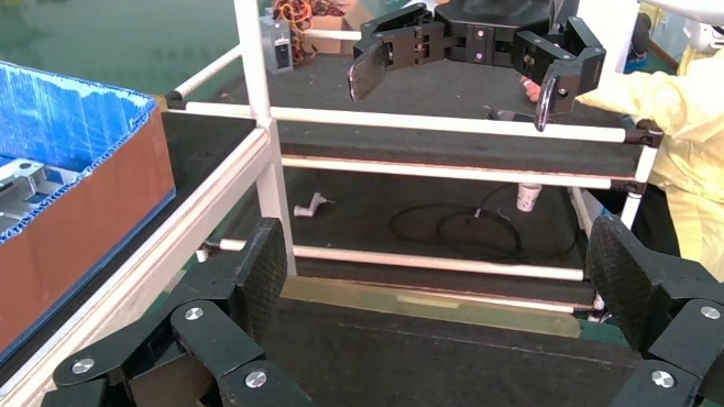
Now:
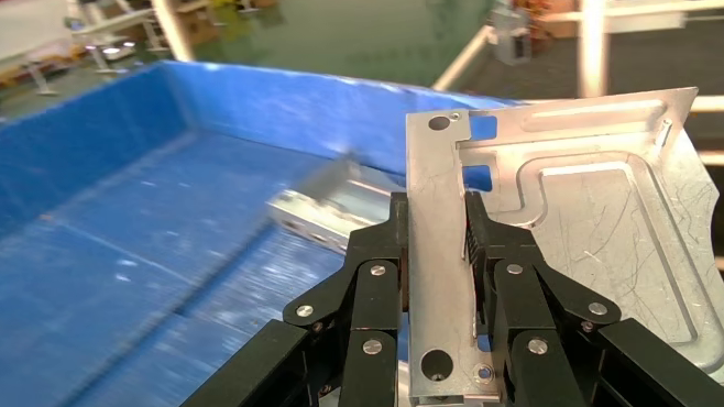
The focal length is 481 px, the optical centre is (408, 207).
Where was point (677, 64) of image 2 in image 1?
[412, 88]
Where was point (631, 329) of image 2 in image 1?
on the gripper
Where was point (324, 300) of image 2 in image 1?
on the gripper
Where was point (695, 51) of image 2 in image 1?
[430, 78]
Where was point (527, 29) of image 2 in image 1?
[290, 40]
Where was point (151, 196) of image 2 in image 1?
out of view
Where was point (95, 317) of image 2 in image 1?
out of view
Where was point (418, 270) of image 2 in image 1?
out of view
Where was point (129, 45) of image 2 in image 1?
out of view
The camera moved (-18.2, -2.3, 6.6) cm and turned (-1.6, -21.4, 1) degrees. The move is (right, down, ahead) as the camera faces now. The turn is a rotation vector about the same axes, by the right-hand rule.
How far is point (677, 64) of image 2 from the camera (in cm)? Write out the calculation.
In image 1: (412, 88)
Lens distortion: small
Without the rotation = (412, 88) rotated by (1.6, 21.4, -1) degrees = (599, 62)
Shift in x = 599 - 677 = -78 px
Pixels from centre = 599 - 408 = 191 px
Depth = (focal length · move right - pixels from centre · move ahead) / shift = (481 · (-18.2) - 191 · 6.6) / (-78) = (-8754.2 - 1260.6) / (-78) = -10014.8 / (-78) = 128.4 cm
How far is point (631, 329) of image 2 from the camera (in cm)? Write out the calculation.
In image 1: it moves with the camera, so can't triangulate
Depth ≈ 10.1 cm
